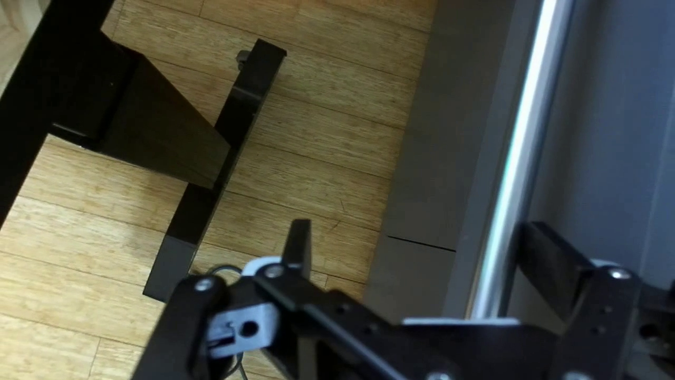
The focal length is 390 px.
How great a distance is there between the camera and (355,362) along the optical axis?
0.079 meters

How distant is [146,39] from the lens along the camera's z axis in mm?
991

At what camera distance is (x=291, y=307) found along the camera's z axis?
0.316ft

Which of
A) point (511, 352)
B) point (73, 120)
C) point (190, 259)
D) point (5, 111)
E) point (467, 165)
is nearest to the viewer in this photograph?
point (511, 352)

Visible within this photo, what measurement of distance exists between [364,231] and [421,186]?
1.251ft

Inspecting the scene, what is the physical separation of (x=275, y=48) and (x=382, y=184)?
1.376 ft

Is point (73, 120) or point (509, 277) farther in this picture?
point (73, 120)

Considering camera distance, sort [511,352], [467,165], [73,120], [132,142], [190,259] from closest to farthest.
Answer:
[511,352]
[73,120]
[132,142]
[467,165]
[190,259]

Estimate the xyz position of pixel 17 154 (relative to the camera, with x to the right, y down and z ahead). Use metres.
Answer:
(-0.206, -0.023, 0.247)

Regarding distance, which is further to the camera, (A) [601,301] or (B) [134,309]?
(B) [134,309]

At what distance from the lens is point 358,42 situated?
39.87 inches

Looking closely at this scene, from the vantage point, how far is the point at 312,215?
0.979 meters

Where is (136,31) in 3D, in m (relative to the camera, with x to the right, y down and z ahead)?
(-0.523, -0.409, 0.991)

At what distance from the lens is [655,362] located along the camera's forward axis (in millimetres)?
114

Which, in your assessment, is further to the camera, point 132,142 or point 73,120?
point 132,142

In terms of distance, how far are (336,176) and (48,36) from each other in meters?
0.777

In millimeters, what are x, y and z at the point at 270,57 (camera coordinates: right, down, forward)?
(-163, -310, 899)

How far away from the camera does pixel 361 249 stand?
983 mm

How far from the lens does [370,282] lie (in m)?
0.859

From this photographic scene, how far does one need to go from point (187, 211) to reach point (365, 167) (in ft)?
1.440

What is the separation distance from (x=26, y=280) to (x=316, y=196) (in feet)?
2.364

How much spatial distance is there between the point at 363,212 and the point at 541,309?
0.822 m

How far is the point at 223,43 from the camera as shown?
1001mm
